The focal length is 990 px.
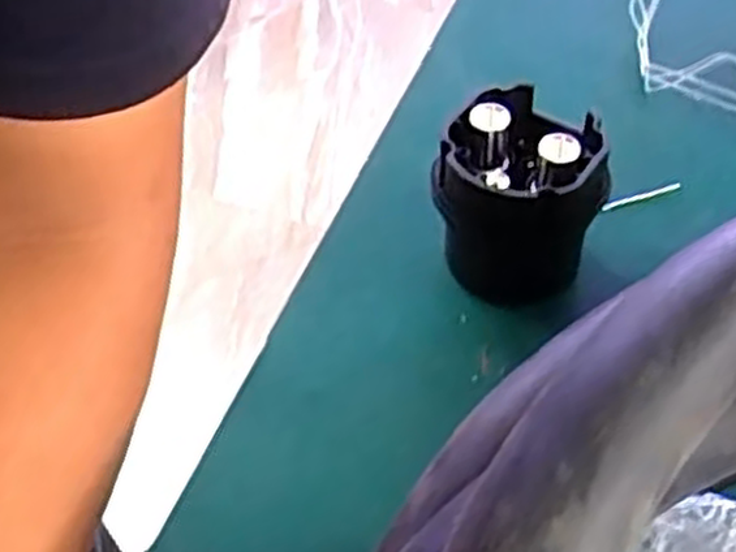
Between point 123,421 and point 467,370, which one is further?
point 467,370

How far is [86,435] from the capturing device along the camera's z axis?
0.939 feet

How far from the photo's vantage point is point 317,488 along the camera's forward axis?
0.407 metres

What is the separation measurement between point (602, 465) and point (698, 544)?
0.325 feet

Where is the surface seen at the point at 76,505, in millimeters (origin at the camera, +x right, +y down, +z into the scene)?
(-83, 65, 286)

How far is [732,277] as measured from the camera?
10.15 inches

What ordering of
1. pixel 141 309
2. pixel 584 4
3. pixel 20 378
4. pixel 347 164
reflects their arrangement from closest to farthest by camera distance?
1. pixel 20 378
2. pixel 141 309
3. pixel 584 4
4. pixel 347 164

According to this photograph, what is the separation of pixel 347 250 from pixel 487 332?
0.267ft

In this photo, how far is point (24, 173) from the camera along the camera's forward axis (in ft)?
0.909

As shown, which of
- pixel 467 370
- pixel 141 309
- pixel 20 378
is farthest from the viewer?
pixel 467 370

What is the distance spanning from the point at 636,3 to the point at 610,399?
0.413 metres

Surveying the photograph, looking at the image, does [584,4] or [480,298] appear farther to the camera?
[584,4]

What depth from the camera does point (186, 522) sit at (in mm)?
391

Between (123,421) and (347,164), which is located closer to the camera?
(123,421)

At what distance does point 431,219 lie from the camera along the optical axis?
1.560ft

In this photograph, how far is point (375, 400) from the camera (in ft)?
1.413

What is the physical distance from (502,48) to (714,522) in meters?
0.344

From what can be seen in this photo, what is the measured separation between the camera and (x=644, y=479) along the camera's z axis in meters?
0.227

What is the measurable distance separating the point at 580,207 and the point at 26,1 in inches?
10.40

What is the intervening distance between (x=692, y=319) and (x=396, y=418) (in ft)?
0.639

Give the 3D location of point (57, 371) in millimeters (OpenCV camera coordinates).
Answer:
(-85, 26, 278)

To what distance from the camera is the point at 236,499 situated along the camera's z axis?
0.402m

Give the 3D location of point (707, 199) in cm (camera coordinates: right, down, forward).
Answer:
(16.7, -3.8, 48.1)
